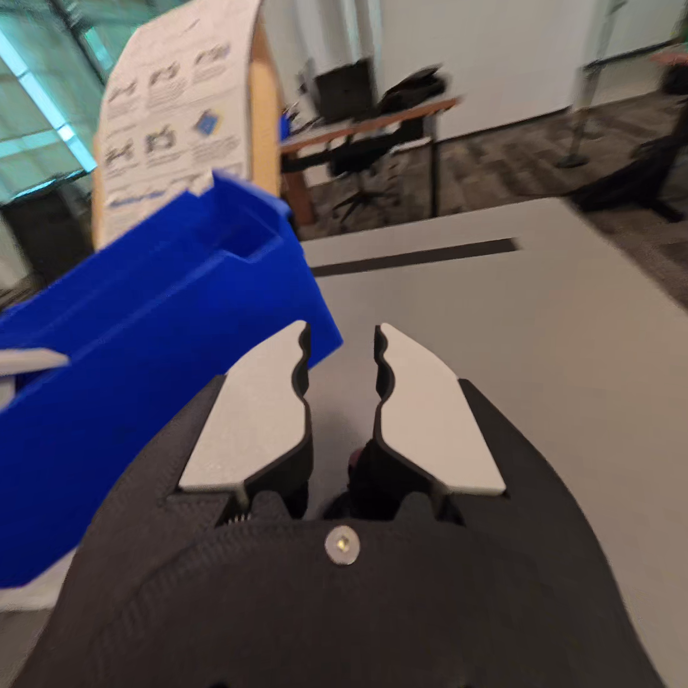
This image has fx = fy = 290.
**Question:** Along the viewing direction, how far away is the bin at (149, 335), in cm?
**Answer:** The bin at (149, 335) sits about 13.3 centimeters away.

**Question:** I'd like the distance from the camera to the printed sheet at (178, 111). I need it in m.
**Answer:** Looks like 0.422 meters.

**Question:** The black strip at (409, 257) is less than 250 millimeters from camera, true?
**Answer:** no

